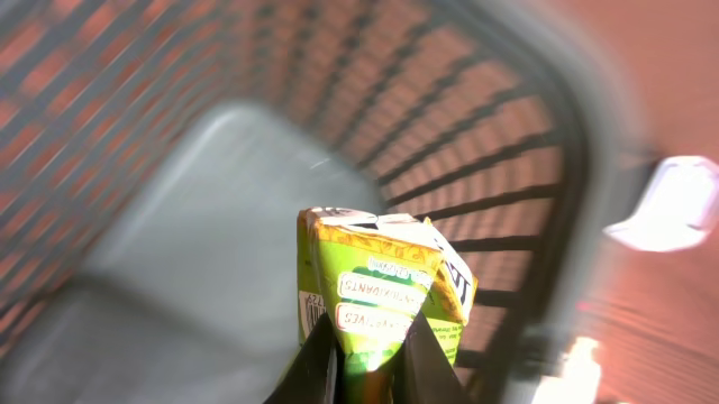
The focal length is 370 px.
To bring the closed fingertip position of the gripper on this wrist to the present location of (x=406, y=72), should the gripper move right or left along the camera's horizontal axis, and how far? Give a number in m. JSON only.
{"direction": "right", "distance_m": 0.033}

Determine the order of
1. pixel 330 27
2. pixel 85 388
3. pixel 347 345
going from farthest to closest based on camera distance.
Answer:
pixel 85 388 > pixel 330 27 > pixel 347 345

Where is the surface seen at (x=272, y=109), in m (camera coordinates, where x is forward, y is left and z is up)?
(0.387, 0.094, 0.099)

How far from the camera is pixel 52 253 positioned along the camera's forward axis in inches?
10.50

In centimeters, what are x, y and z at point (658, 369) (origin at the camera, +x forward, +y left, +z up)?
(53.8, -44.4, -24.9)

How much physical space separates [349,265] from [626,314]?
0.63 m

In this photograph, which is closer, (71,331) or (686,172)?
(71,331)

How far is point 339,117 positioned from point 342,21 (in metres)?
0.11

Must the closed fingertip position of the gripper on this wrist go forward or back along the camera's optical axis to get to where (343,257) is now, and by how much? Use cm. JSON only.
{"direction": "back", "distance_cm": 2.1}

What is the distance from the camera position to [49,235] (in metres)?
0.25

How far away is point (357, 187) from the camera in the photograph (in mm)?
416

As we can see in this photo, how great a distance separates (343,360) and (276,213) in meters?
0.33

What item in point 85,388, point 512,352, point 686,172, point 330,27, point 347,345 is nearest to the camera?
point 347,345

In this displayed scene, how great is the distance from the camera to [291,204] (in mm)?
391

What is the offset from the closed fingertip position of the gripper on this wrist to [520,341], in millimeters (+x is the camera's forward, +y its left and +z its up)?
(60, -70, -26)

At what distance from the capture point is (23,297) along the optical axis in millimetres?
265

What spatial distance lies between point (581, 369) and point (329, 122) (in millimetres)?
425

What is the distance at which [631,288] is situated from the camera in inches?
21.81

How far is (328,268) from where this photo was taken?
7.4cm

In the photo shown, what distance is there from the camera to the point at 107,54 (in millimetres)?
208

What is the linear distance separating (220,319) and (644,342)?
0.60m

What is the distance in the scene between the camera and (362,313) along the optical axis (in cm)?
7.0

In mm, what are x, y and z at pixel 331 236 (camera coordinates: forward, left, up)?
(79, 6, -7)

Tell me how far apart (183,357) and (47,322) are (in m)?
0.11

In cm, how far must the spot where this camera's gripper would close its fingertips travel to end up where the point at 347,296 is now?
2.9

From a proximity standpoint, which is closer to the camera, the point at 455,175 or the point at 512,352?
the point at 512,352

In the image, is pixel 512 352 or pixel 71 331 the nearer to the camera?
pixel 512 352
